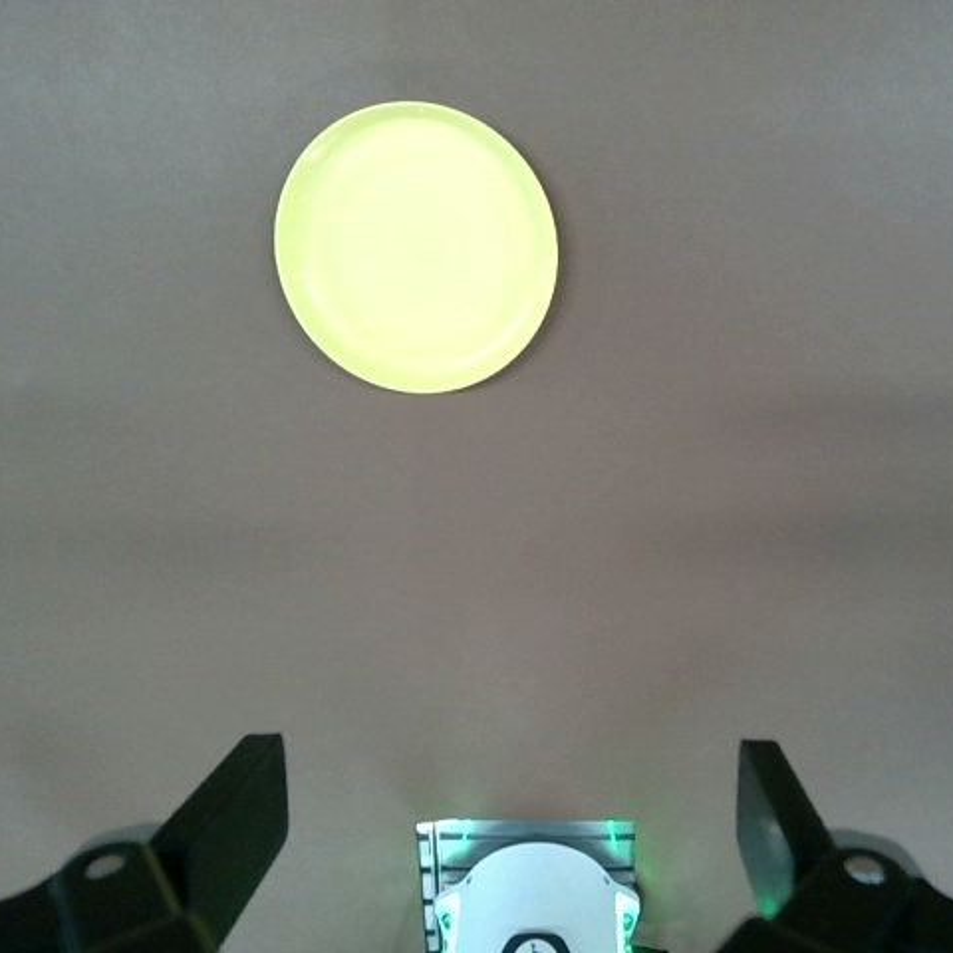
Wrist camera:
(1) Could you tell me the side and height adjustment to line the gripper up with the yellow plate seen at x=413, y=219?
Solution: Left 0.089 m and up 0.190 m
(2) Along the line the hand is pointing, how far ahead of the fingertips does the yellow plate lie?
Solution: Roughly 0.368 m
